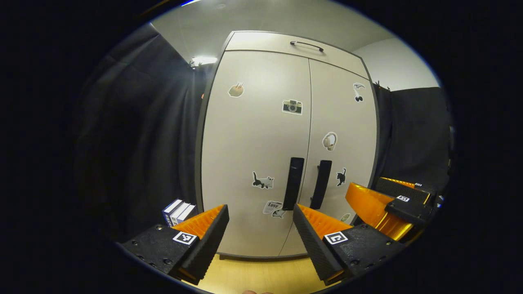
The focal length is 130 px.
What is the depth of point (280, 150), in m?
0.286
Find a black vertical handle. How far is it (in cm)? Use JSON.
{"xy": [296, 161], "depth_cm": 25.6}
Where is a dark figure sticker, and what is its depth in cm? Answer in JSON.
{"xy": [264, 183], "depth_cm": 29.3}
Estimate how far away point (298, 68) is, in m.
0.277
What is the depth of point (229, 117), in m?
0.278
